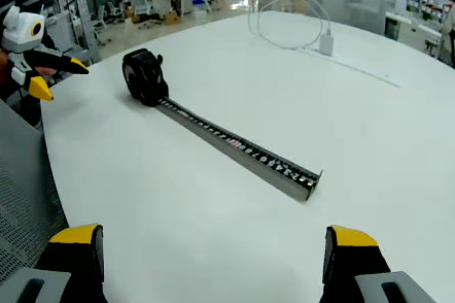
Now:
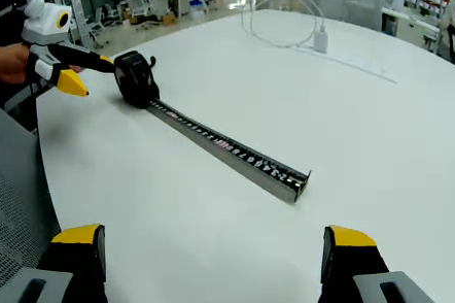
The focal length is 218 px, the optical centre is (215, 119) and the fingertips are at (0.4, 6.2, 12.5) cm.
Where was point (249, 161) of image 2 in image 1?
[262, 160]
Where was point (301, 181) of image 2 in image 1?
[313, 181]
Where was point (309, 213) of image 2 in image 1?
[318, 212]
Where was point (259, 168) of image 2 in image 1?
[272, 167]
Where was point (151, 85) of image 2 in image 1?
[161, 83]
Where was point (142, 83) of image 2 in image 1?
[152, 81]
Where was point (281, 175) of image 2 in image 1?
[293, 175]
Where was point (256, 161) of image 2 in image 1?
[269, 160]
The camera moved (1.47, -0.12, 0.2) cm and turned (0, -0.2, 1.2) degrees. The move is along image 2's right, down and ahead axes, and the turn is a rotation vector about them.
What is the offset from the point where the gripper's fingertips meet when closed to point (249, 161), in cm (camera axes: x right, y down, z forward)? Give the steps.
Match in image 1: (262, 160)
Lens distortion: small
Without the rotation = (262, 160) rotated by (0, 0.2, -1.2) degrees = (264, 159)
Parallax in x = 264 - 249 = 15 px
Pixels from centre = 264 - 215 = 49 px
Depth = (focal length * move right - pixels from centre * move ahead) / parallax = (218 * 1.47 - 49 * 0.2) / 15 = (320.46 - 9.8) / 15 = 310.66 / 15 = 20.7 cm
Right of the camera = (x - centre x) * depth / focal length = (249 - 215) * 20.7 / 218 = 3.2 cm
Down from the camera = (y - centre y) * depth / focal length = (161 - 119) * 20.7 / 218 = 4.0 cm
Offset = (right, down, depth) - fingertips = (3.2, 4.0, 20.7) - (0.4, 6.2, 12.5) = (2.8, -2.2, 8.2) cm
Between the fingers? no
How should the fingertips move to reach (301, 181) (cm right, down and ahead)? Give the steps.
Match in image 1: (313, 181)
Lens distortion: too large to triangulate
Depth ≈ 18.2 cm
Right of the camera ≈ 7.8 cm
Down from the camera ≈ 5.7 cm
Offset = (right, down, depth) - fingertips = (7.8, 5.7, 18.2) - (0.4, 6.2, 12.5) = (7.4, -0.5, 5.7) cm
Between the fingers? no
